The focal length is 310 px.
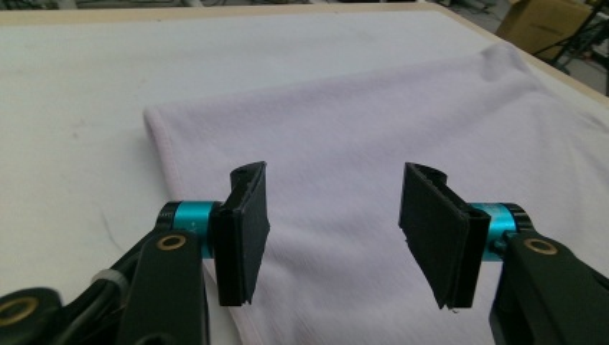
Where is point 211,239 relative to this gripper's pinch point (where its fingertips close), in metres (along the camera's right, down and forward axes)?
(-0.031, 0.008, -0.041)

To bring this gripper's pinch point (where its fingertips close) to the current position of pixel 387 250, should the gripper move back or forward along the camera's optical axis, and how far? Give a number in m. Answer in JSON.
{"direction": "forward", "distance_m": 0.045}

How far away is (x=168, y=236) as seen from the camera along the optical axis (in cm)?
6.7

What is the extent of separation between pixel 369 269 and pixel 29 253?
0.474 ft

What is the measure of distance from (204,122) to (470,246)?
0.553 feet

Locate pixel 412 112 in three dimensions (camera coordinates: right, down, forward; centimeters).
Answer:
(8.8, -4.8, 25.2)

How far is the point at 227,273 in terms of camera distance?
7.2cm

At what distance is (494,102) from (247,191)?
298mm

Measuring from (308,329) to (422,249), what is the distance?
0.066 metres

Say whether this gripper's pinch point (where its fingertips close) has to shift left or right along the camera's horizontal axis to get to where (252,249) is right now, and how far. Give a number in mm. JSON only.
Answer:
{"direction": "left", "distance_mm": 23}

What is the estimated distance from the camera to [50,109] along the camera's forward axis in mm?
178

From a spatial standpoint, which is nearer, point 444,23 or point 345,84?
point 345,84

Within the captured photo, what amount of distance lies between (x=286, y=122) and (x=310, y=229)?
0.084m

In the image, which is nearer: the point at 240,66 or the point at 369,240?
the point at 369,240

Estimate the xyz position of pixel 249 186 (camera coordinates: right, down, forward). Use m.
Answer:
(-0.015, 0.004, 0.084)

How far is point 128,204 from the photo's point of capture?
5.80 inches

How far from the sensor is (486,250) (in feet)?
0.240

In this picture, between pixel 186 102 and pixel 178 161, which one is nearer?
pixel 178 161

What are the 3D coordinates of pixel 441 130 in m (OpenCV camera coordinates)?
(0.107, -0.033, 0.243)

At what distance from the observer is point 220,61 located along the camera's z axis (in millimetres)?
249

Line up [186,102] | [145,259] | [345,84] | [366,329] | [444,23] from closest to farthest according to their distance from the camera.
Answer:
[145,259] < [366,329] < [186,102] < [345,84] < [444,23]

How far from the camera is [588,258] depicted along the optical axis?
182mm

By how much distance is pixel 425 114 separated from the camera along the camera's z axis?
10.02 inches

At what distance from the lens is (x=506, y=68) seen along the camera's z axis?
360mm

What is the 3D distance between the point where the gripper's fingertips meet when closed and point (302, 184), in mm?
64

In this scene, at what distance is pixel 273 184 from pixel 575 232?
0.626ft

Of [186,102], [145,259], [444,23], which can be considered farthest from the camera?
[444,23]
